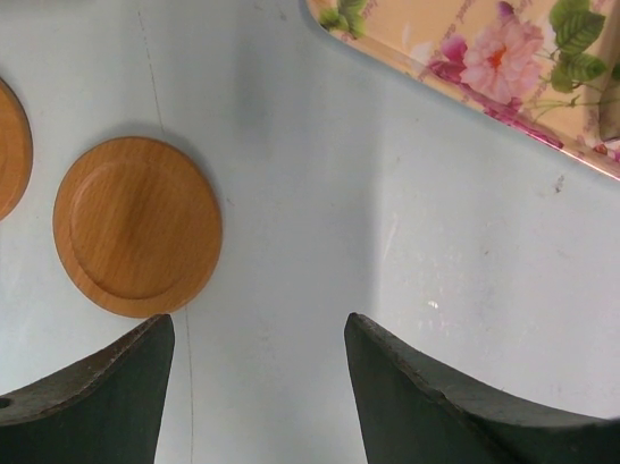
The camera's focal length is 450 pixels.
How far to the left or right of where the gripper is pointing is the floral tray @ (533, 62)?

Right: 11.0 centimetres.

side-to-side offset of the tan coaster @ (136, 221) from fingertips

Left: 6.0 centimetres.

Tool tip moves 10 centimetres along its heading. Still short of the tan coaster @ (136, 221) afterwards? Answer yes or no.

No.

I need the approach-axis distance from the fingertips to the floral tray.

9.5 centimetres.

